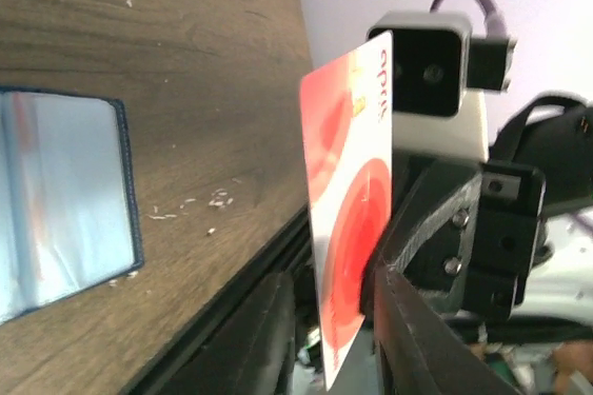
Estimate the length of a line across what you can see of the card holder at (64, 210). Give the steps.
Actual span ≈ 9.8 cm
Edges: (66, 95), (66, 296)
Apparent span = 296 − 95 = 201 px
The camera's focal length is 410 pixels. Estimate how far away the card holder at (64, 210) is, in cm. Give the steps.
Depth = focal length × actual span ÷ apparent span = 410 × 9.8 ÷ 201 = 20.0 cm
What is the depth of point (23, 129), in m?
0.183
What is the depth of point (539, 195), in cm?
18.0
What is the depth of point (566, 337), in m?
0.684
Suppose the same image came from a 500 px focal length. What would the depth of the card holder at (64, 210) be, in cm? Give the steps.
Depth = focal length × actual span ÷ apparent span = 500 × 9.8 ÷ 201 = 24.4 cm
